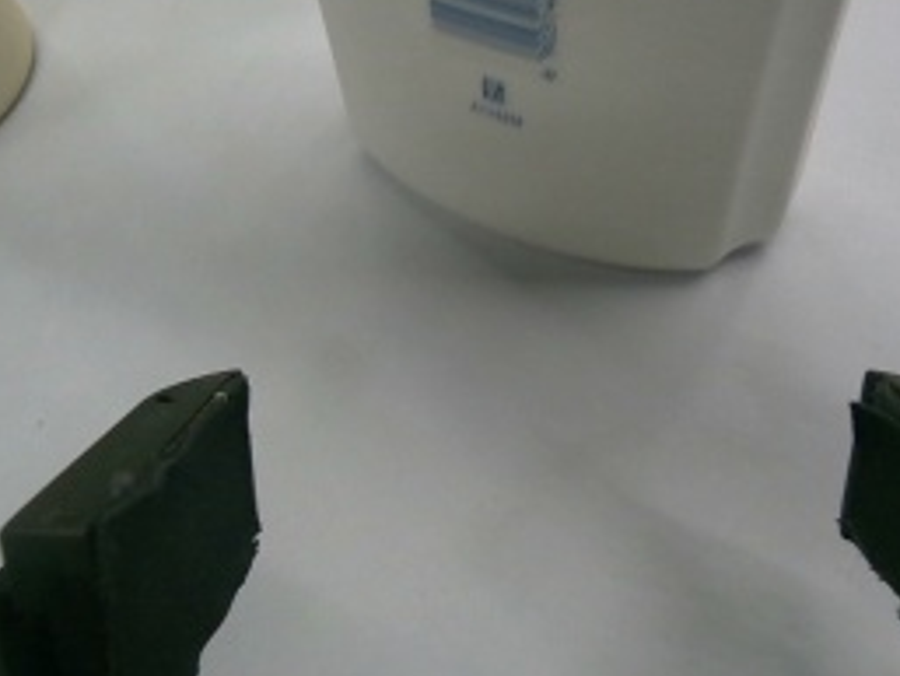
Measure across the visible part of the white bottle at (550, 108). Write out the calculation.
Real size ≈ 9.2 cm
Opposite edges: (348, 108), (817, 108)
Size in the image = 817 - 348 = 469 px
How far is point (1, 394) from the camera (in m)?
0.157
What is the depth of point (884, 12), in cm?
18.9
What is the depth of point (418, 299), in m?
0.160
